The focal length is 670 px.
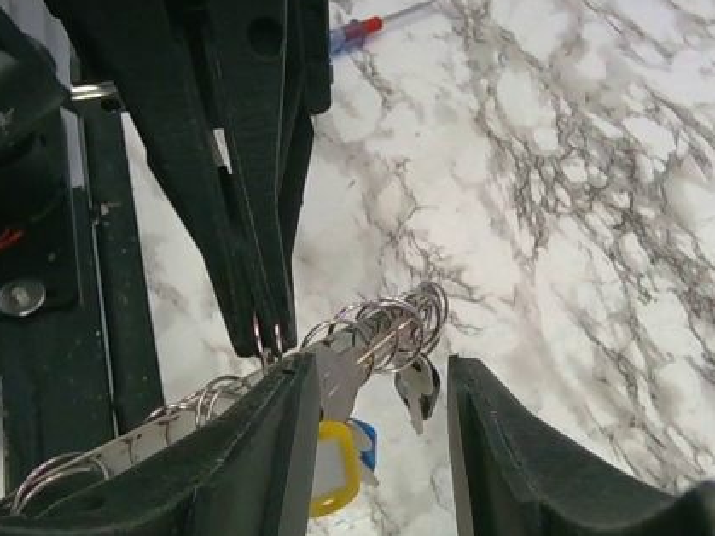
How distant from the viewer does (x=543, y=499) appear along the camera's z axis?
0.224ft

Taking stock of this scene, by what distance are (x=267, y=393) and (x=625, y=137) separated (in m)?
0.565

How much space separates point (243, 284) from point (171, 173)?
32 millimetres

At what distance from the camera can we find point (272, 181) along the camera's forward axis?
169mm

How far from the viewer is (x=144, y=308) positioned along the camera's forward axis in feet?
1.555

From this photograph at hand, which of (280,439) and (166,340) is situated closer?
(280,439)

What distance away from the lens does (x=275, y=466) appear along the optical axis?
106 mm

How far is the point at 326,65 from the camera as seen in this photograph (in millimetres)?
205

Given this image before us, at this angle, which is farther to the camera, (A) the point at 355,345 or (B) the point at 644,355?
(B) the point at 644,355

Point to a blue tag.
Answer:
(366, 454)

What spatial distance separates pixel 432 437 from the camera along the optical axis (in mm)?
424

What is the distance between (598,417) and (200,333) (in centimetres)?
27.4

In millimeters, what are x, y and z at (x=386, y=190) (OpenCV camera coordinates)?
(24, -63, 544)

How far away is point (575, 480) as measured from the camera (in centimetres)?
7.6

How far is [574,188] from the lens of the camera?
0.557 meters

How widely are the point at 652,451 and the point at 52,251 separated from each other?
0.433 meters

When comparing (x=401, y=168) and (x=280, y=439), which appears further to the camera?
(x=401, y=168)

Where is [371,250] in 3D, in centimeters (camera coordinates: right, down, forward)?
(1.1, -1.3, 50.9)

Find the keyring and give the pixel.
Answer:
[393,321]

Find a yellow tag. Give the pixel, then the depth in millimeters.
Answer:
(337, 471), 194 millimeters

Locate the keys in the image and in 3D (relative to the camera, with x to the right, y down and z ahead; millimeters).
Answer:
(340, 386), at (-5, 33, 188)
